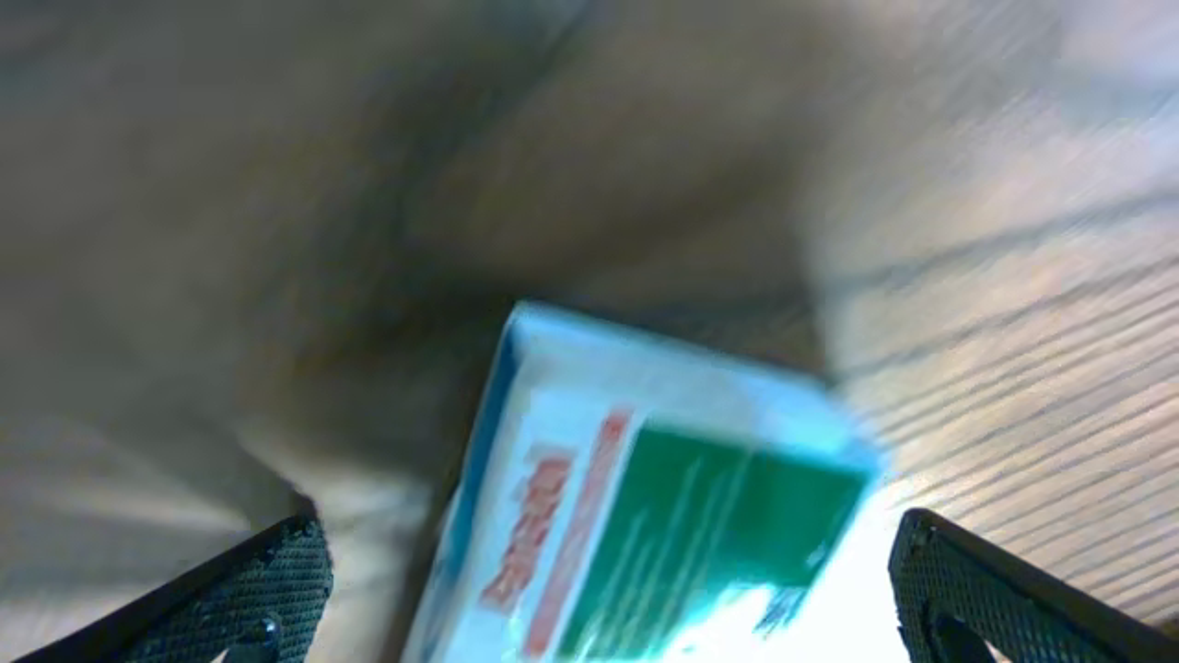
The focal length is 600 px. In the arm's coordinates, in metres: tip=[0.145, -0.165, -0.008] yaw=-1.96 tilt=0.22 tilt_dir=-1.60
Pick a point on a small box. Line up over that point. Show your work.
Small box: at (643, 516)
Where the gripper would land: (588, 544)
Offset right in the picture ≈ 0.003 m
Offset up in the picture ≈ 0.020 m
Picture right, in the arm's axes = (cos(yaw), sin(yaw)) = (cos(-1.96), sin(-1.96)) = (-0.379, -0.925)
Picture up, in the arm's axes = (-sin(yaw), cos(yaw)) = (0.925, -0.379)
Move = offset right × picture right + offset up × picture up = 0.003 × (-0.379, -0.925) + 0.020 × (0.925, -0.379) = (0.017, -0.010) m
New position = tip + move = (0.145, -0.165) + (0.017, -0.010) = (0.162, -0.175) m
Length of the move = √(0.017² + (-0.010)²) = 0.01972 m
Already lined up (within 0.02 m)? 0.01972 < 0.02, so yes
